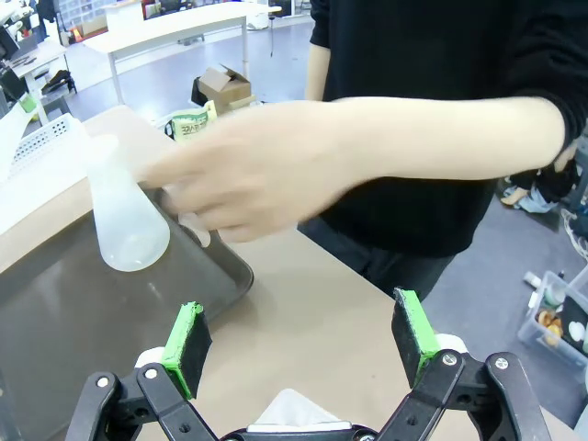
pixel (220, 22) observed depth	161 centimetres
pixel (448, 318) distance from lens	122 centimetres
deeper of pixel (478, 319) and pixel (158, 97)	Pixel (158, 97)
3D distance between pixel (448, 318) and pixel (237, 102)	177 centimetres
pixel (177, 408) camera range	8 centimetres
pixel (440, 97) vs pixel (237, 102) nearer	Pixel (440, 97)
